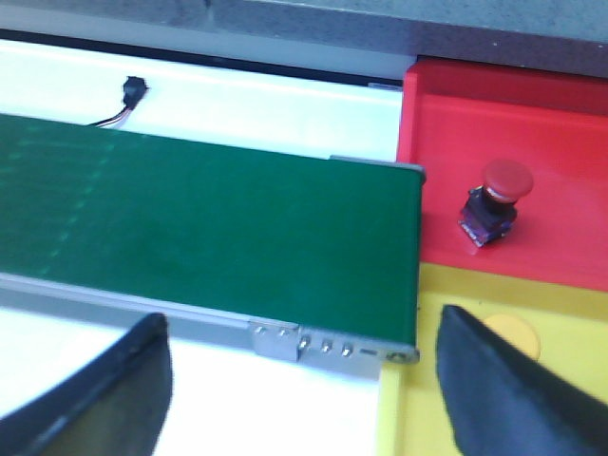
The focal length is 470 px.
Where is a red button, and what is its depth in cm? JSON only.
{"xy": [507, 180], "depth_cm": 36.3}
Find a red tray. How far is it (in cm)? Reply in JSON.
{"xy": [471, 114], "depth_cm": 51.0}
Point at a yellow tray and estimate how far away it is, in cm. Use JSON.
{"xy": [564, 317], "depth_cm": 37.9}
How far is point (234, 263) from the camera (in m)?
0.33
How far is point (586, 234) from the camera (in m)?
0.42
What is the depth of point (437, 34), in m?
0.46
